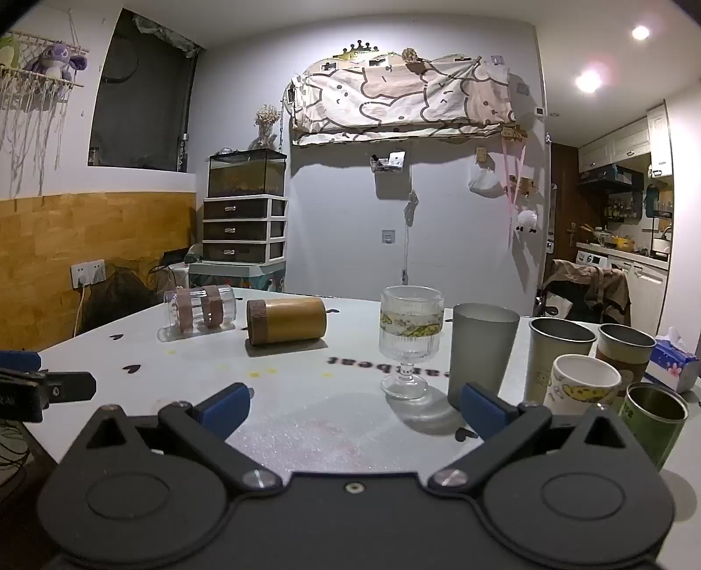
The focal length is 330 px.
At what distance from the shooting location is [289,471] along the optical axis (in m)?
0.25

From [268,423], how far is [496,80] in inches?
55.39

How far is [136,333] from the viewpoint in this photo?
0.51 metres

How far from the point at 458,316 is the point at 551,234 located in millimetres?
3319

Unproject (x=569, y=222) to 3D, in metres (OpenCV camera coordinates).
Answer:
(2.224, -0.861, 2.839)

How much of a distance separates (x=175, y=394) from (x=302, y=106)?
52.16 inches

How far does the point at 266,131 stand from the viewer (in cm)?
125.1

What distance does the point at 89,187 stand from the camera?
0.86m

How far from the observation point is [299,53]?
3.974ft

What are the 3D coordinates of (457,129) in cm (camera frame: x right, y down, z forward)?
(39.6, -70.1, 112.7)

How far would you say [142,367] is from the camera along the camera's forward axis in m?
0.39

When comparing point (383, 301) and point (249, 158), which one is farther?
point (249, 158)

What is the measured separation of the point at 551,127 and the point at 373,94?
7.224 feet

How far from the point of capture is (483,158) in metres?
1.16

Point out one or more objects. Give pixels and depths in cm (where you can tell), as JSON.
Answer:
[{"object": "ribbed stemmed glass", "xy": [411, 340]}, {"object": "tissue pack", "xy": [672, 361]}, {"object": "grey tumbler", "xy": [480, 353], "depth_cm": 31.7}, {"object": "green can", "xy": [652, 420]}, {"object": "white printed cup", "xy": [582, 387], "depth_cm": 19.2}]

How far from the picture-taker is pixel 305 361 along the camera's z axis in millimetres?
461

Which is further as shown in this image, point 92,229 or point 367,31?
point 367,31

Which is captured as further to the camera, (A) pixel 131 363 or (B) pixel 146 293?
(B) pixel 146 293
